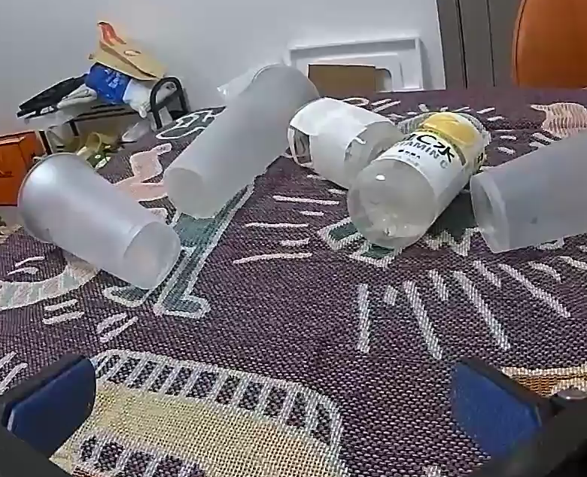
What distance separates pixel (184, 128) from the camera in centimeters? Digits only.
71.1
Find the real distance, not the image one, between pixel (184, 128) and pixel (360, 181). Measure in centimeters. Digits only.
39.0
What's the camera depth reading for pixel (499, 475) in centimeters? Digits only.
6.7
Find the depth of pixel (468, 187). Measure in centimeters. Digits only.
44.7
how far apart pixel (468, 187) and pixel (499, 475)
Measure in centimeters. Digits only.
40.4
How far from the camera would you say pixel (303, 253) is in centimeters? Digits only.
41.6
